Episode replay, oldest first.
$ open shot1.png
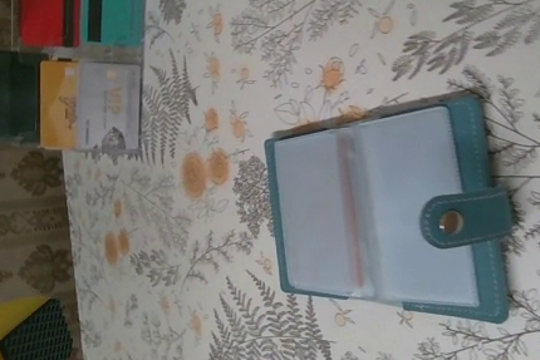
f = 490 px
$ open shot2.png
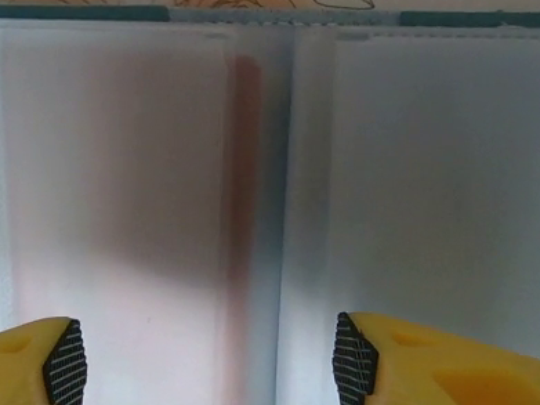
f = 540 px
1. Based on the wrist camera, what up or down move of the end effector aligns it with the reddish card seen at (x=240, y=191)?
up 1.7 centimetres
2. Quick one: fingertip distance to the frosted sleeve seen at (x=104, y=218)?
3.7 centimetres
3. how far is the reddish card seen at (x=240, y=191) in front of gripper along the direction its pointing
2.1 centimetres
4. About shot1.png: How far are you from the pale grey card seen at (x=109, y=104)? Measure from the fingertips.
44.4 centimetres
